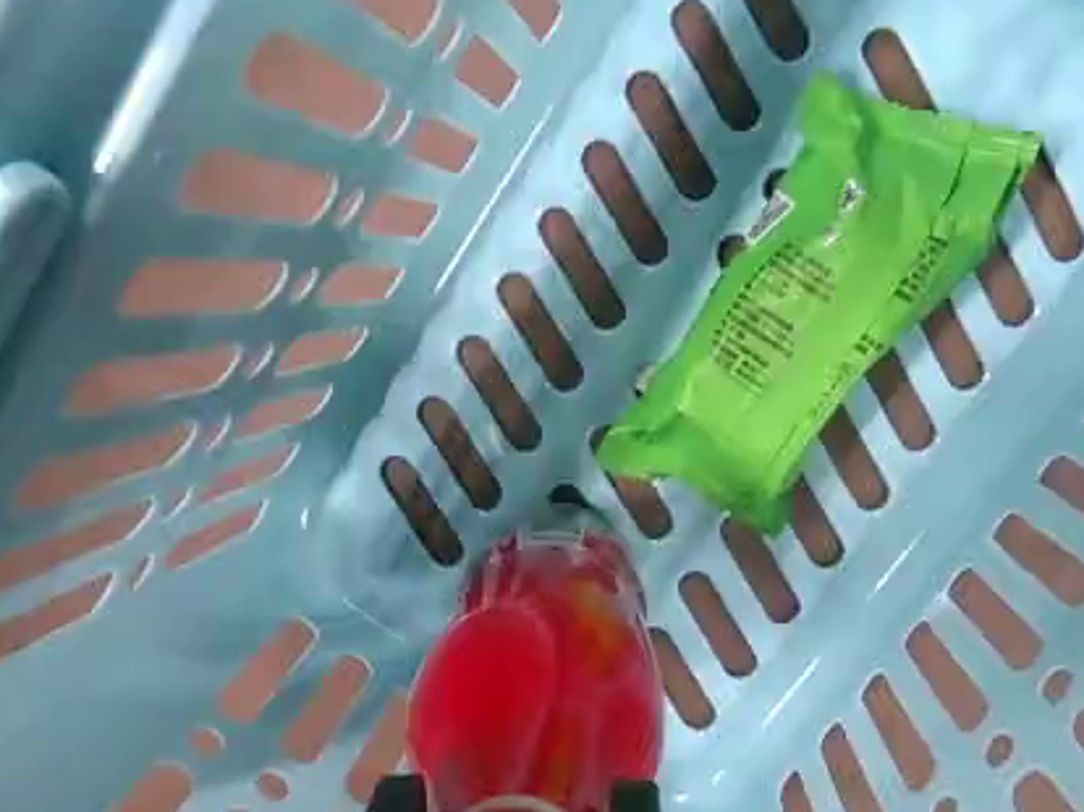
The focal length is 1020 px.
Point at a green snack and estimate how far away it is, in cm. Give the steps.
Pixel: (823, 299)
Edge pixels: (705, 495), (934, 110)
Span in the image = √((934 − 705)² + (495 − 110)²) = 448 px
Real span ≈ 11.4 cm
Distance = focal length × real span / span in the image = 1020 × 11.4 / 448 = 26.0 cm
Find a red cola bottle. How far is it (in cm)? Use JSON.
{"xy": [530, 719], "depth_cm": 16.7}
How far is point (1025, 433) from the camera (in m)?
0.286
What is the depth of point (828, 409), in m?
0.257
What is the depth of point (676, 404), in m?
0.270
